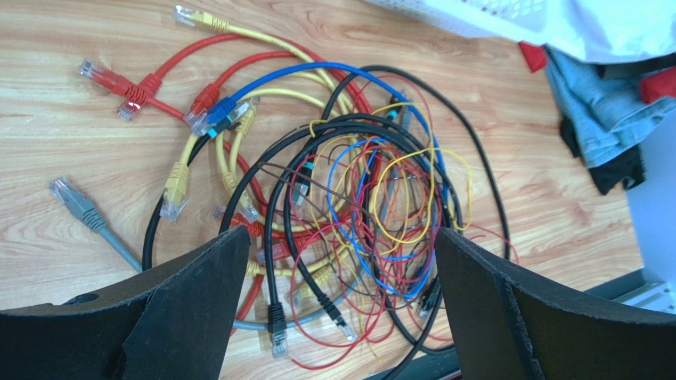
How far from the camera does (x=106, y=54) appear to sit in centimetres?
27.3

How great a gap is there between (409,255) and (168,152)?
0.240 m

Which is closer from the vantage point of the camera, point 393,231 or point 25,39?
point 25,39

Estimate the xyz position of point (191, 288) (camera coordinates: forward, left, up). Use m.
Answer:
(0.093, 0.039, -0.027)

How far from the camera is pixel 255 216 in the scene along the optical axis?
0.272 metres

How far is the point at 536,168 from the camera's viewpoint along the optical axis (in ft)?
1.647

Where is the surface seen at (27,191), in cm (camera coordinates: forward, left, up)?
(23.5, 21.0, -0.1)

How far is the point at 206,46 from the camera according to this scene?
0.310m

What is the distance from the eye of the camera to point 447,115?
436 mm

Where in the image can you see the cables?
[358, 191]

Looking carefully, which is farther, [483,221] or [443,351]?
[483,221]

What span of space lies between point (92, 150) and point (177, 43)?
115 millimetres

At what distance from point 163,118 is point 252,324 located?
0.595ft

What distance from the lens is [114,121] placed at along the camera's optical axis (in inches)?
10.51

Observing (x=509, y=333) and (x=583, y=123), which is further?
(x=583, y=123)

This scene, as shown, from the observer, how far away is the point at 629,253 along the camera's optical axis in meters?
0.581

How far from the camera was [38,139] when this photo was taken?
0.243 meters

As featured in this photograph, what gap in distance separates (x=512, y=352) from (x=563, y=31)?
0.613 meters
